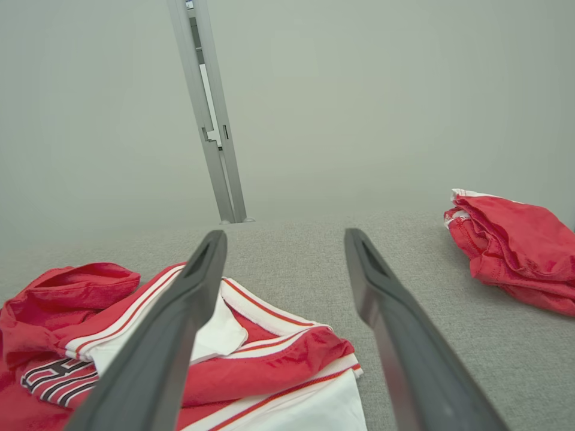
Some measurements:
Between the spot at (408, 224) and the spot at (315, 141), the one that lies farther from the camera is the spot at (315, 141).
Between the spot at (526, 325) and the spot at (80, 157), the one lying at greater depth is the spot at (80, 157).
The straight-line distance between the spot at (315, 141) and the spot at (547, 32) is 546 mm.
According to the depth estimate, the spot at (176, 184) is 799 mm from the camera.
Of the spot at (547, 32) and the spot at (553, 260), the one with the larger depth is the spot at (547, 32).
